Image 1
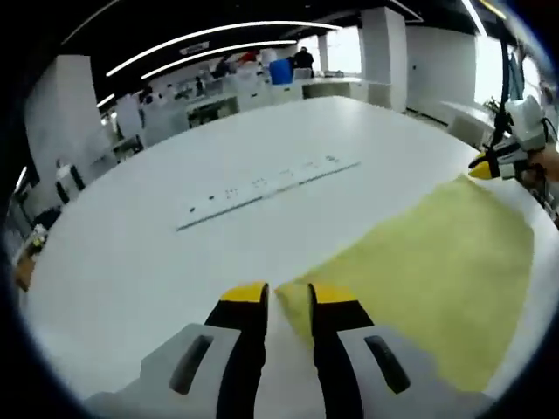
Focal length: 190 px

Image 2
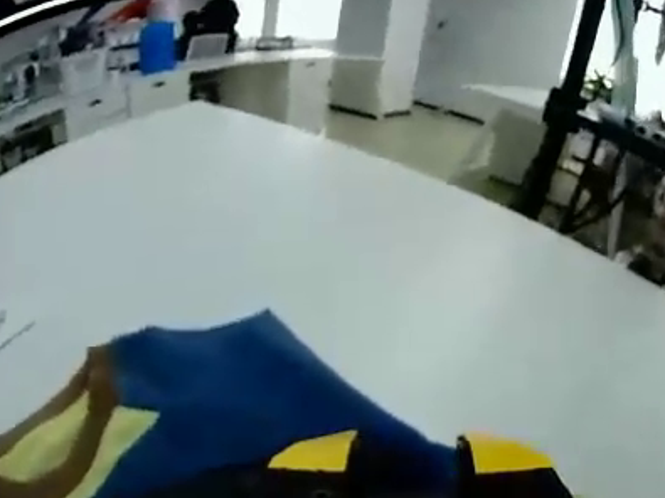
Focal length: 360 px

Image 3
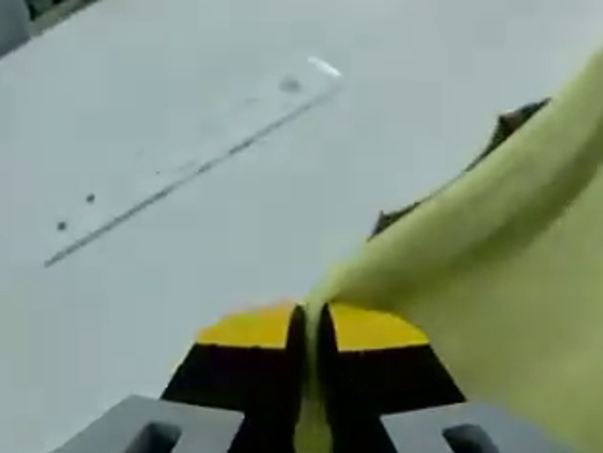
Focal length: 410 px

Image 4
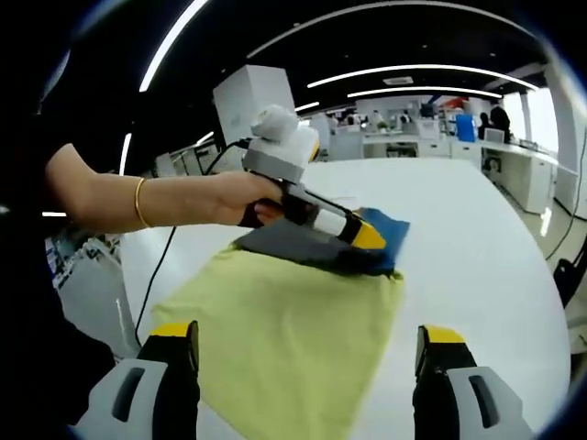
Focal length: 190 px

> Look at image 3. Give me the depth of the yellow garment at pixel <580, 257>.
From the lens, the yellow garment at pixel <580, 257> is about 17.4 cm away.
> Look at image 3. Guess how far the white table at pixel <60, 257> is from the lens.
The z-distance from the camera to the white table at pixel <60, 257> is 27.5 cm.
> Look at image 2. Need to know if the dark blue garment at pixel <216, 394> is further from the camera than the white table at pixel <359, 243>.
no
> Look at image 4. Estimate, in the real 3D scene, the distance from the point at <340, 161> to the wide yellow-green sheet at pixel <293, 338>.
The estimated distance from the wide yellow-green sheet at pixel <293, 338> to the point at <340, 161> is 105.3 cm.
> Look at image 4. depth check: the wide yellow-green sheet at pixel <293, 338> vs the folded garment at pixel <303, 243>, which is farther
Between the wide yellow-green sheet at pixel <293, 338> and the folded garment at pixel <303, 243>, the object deeper in the scene is the folded garment.
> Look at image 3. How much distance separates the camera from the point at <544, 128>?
The point at <544, 128> lies at roughly 16.4 cm from the camera.
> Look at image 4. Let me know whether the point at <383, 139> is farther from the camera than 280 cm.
no
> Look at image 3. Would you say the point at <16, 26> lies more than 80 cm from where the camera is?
yes
